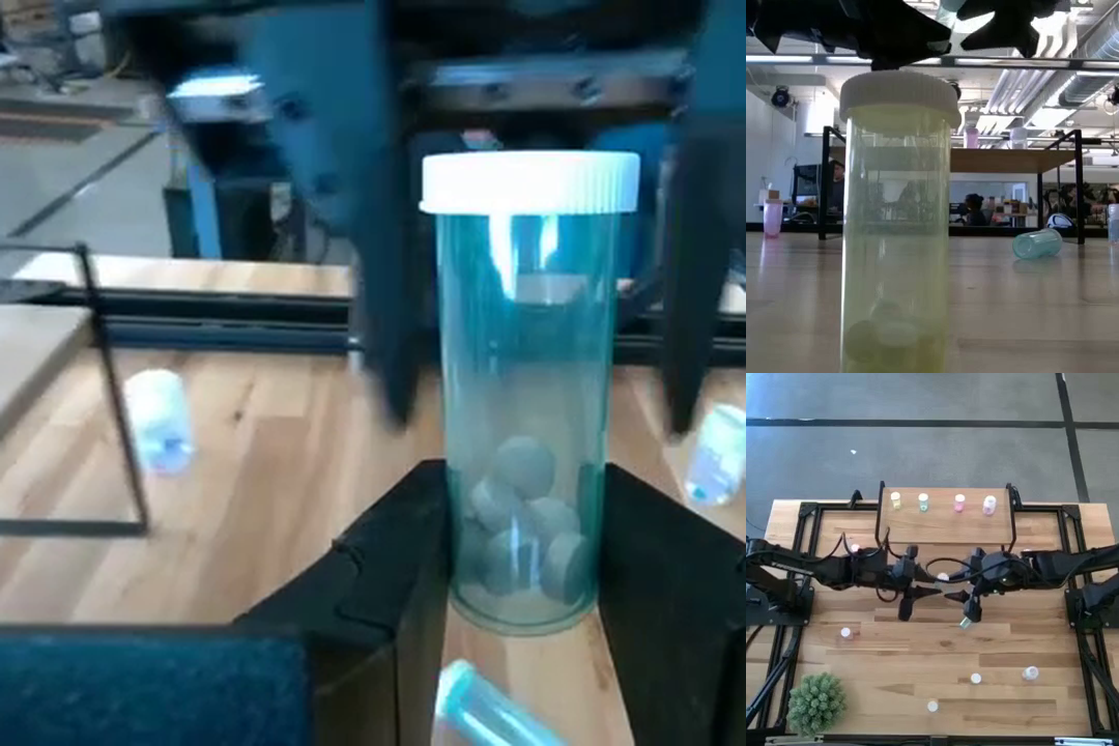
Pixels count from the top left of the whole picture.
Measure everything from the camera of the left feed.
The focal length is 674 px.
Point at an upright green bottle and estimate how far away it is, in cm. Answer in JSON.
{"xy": [525, 394], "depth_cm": 8.4}
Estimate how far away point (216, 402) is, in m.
0.51
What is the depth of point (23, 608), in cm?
34.5
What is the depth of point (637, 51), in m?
0.14
